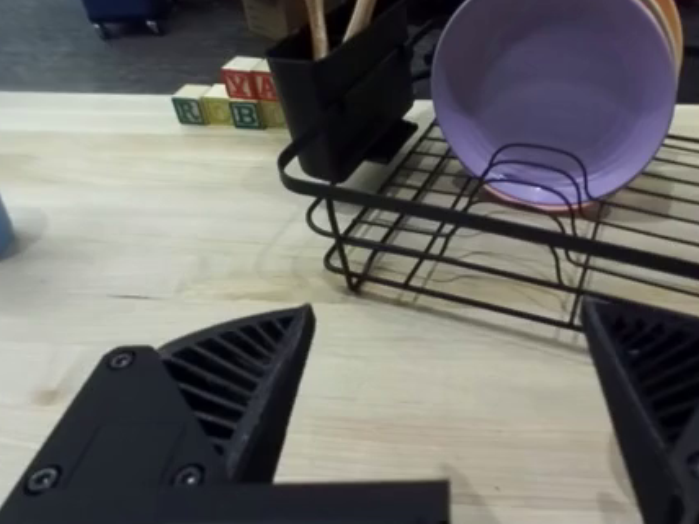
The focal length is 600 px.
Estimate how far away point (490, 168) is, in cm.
48.1
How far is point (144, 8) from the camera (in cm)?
307.5
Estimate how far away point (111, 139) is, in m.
0.582
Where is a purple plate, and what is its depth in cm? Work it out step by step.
Location: (554, 85)
Edge pixels: (431, 91), (675, 91)
Apparent span = 675 - 431 = 244 px
Actual span ≈ 17.3 cm
Depth = focal length × actual span / apparent span = 600 × 17.3 / 244 = 42.5 cm
